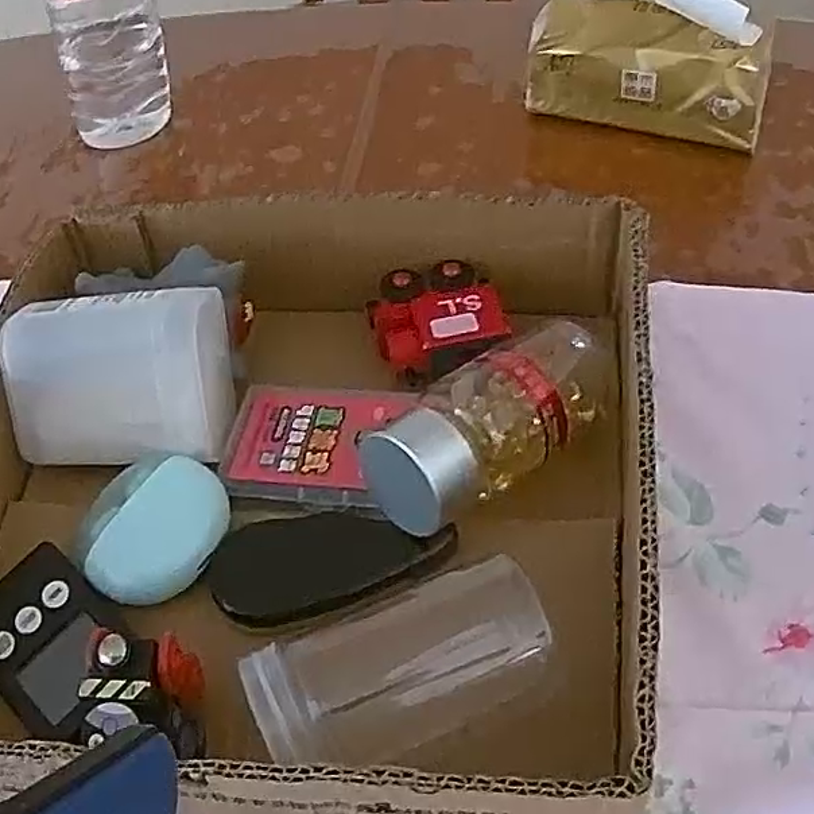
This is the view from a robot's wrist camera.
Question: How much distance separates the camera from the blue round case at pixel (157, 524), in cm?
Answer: ~33.4 cm.

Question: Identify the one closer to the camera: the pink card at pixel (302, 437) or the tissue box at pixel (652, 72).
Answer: The pink card.

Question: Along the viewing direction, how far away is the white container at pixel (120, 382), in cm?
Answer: ~34.7 cm.

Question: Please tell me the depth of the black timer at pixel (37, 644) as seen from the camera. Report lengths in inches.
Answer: ~12.7 in.

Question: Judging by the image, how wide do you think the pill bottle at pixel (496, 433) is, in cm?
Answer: ~4.2 cm.

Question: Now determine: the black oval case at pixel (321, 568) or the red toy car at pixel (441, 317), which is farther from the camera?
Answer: The red toy car.

